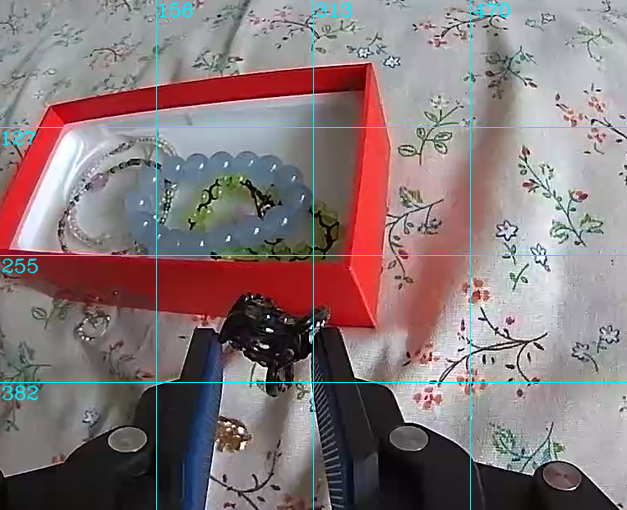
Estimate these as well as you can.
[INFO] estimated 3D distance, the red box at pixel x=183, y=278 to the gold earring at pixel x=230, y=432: 66 mm
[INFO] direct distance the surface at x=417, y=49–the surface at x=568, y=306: 167 mm
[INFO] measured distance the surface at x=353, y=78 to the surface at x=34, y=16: 436 mm
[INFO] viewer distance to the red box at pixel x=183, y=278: 185 mm
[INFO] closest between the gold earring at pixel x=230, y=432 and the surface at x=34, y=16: the gold earring at pixel x=230, y=432
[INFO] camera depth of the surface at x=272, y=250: 185 mm
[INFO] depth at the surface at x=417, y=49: 273 mm
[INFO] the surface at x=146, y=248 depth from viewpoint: 201 mm
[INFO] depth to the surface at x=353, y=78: 203 mm
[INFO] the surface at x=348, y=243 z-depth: 161 mm
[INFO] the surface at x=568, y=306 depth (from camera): 195 mm
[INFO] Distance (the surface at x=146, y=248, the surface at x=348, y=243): 89 mm
